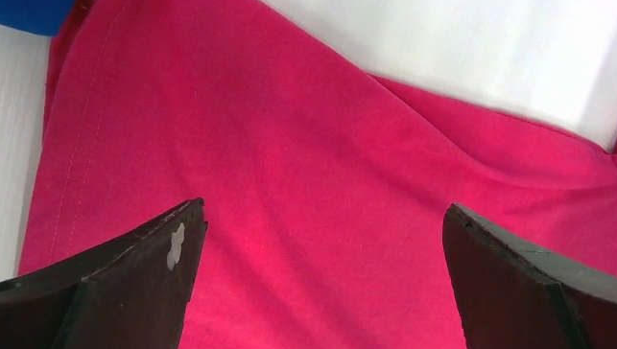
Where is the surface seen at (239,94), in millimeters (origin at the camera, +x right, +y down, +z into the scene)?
(-35, -40, 208)

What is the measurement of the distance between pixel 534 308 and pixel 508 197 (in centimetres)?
23.8

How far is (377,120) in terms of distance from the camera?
240 millimetres

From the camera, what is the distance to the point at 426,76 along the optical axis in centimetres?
24.5

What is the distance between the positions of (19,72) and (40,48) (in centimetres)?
1.3

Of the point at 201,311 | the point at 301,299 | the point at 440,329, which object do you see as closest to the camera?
the point at 201,311

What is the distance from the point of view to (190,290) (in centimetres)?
13.9

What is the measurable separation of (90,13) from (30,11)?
21 mm

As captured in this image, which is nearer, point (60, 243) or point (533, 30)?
point (60, 243)

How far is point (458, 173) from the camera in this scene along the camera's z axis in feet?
0.90

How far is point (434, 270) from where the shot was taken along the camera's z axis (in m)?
0.29

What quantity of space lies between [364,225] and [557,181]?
168mm

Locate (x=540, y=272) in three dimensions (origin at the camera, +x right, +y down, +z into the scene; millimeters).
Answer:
(48, 20, 84)

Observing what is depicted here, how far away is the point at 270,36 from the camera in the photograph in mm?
204

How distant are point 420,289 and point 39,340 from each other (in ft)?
0.87

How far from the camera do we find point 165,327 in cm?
11.7

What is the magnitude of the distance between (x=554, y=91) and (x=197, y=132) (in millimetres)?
247

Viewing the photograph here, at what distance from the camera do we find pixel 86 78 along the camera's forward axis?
180 millimetres

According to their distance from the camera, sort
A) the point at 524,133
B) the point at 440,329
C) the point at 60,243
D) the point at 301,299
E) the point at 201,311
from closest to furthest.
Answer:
the point at 60,243
the point at 201,311
the point at 301,299
the point at 524,133
the point at 440,329

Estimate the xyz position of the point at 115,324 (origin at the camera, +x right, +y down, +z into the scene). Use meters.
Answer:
(-0.041, 0.032, 0.090)

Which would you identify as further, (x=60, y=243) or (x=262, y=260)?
(x=262, y=260)

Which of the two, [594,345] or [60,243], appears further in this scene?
[60,243]

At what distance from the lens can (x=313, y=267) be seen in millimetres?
256
